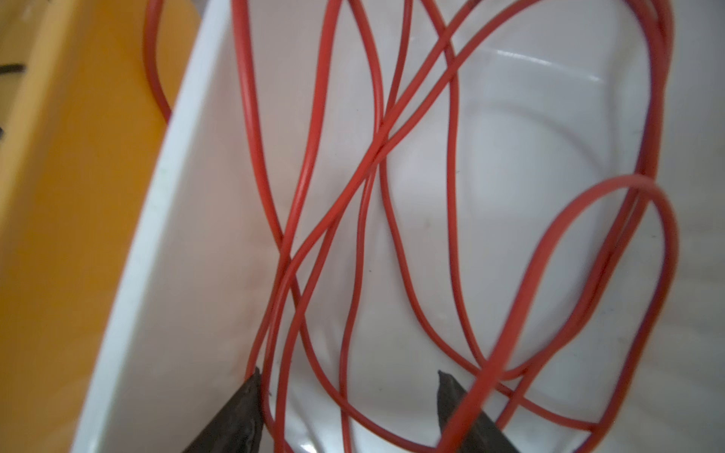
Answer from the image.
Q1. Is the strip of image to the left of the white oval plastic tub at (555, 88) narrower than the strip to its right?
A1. no

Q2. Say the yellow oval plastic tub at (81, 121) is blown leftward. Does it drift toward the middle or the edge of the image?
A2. the edge

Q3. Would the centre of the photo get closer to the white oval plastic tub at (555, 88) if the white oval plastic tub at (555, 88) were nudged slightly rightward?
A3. no

